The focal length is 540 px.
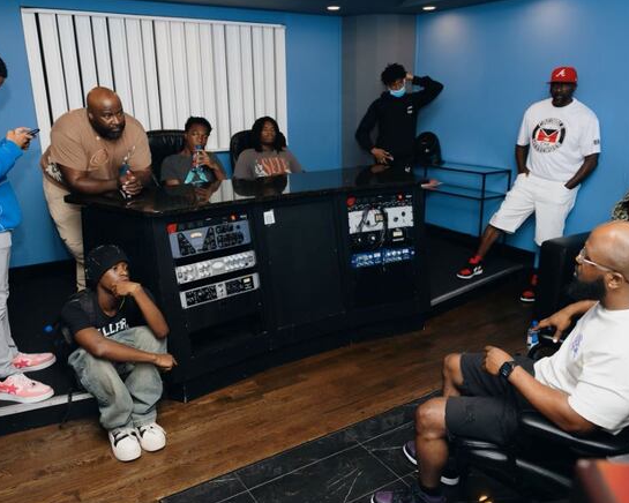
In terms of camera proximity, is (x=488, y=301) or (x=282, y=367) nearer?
(x=282, y=367)

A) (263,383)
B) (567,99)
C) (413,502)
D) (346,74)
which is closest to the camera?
(413,502)

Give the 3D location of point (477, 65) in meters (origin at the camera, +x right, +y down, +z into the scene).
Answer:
(1.52, -1.74, 5.03)

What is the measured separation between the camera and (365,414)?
2.78 metres

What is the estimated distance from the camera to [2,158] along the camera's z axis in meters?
2.40

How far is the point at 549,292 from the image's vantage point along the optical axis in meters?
3.54

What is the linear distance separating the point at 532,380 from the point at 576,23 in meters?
3.53

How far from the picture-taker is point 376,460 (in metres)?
2.43

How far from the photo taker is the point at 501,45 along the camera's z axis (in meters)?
4.77

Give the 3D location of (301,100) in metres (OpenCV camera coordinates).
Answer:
(-0.13, -1.52, 5.44)

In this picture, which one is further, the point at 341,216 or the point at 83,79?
the point at 83,79

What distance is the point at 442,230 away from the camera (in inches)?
224

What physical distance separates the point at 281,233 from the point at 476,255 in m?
2.17

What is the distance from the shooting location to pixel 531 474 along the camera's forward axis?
1.66 metres

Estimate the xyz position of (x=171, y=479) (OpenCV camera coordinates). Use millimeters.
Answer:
(-618, 984, 2315)

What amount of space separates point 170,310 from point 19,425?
901 mm

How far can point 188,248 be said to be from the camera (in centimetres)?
274

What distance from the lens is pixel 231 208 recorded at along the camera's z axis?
9.39ft

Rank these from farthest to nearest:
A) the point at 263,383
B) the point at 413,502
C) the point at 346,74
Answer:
the point at 346,74, the point at 263,383, the point at 413,502

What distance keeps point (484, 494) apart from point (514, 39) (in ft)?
12.7

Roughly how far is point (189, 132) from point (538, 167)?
2721 mm

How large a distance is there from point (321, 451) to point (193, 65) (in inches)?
142

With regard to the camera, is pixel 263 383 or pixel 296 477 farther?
pixel 263 383
